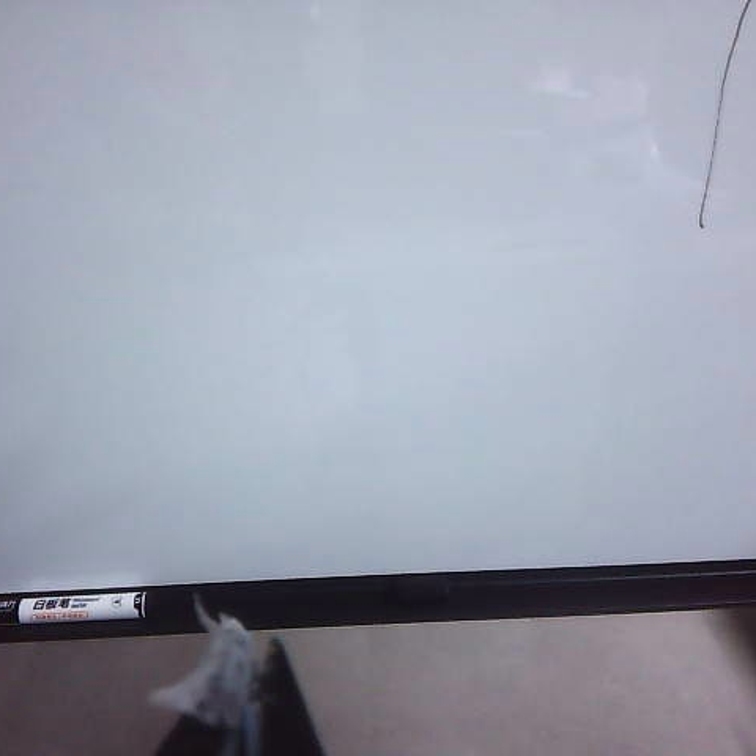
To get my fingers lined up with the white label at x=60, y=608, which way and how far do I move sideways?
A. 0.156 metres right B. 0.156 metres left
B. 0.156 metres left
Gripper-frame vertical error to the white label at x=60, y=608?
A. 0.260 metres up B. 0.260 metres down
B. 0.260 metres down
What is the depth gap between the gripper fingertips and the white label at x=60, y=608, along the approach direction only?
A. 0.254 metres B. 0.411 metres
A. 0.254 metres
